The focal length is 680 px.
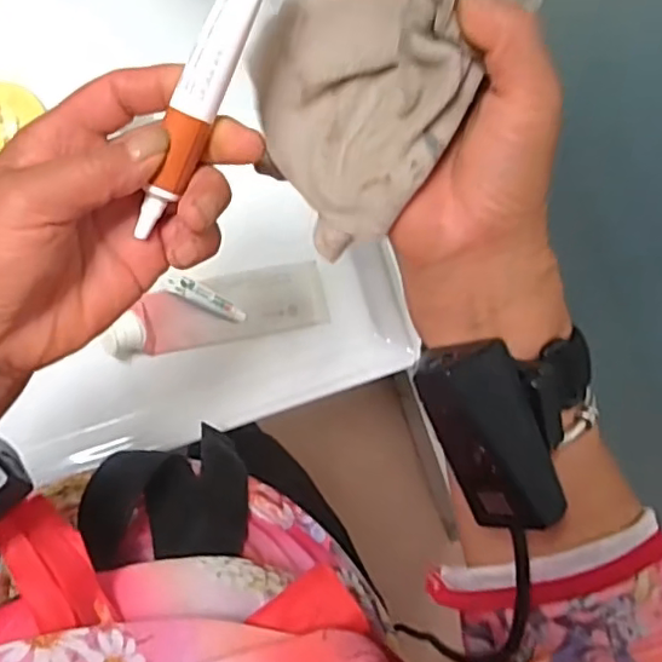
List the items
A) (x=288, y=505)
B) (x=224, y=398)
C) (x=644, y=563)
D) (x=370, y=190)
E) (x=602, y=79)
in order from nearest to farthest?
1. (x=370, y=190)
2. (x=644, y=563)
3. (x=288, y=505)
4. (x=224, y=398)
5. (x=602, y=79)

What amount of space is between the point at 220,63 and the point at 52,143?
71mm

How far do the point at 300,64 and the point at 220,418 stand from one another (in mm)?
347

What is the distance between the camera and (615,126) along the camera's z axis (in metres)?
0.634

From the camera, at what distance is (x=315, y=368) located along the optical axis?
585mm

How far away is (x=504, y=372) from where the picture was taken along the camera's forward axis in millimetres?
262

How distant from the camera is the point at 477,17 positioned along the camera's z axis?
0.249 m

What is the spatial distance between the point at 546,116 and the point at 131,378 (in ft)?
1.291

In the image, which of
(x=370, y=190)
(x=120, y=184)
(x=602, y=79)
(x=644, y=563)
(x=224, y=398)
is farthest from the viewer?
(x=602, y=79)

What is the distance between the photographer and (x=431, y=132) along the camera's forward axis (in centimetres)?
27.2

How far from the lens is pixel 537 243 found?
0.282m

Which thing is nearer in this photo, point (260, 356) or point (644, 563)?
point (644, 563)

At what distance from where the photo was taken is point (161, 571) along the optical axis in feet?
1.026

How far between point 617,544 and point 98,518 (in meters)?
0.235

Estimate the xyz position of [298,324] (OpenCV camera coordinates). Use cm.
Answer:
(-3.1, -0.8, 57.6)

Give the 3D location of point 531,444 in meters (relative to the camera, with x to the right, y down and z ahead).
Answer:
(0.070, 0.039, 0.265)

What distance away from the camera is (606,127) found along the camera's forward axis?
2.104 ft

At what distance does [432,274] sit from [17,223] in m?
0.167

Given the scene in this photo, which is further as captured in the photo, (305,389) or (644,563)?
(305,389)

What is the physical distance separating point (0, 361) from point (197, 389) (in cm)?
31.1

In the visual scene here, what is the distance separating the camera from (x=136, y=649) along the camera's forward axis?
0.827 feet

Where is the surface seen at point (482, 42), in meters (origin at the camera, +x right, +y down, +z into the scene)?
(0.055, -0.108, 0.254)

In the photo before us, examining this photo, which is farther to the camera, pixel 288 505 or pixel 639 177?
pixel 639 177
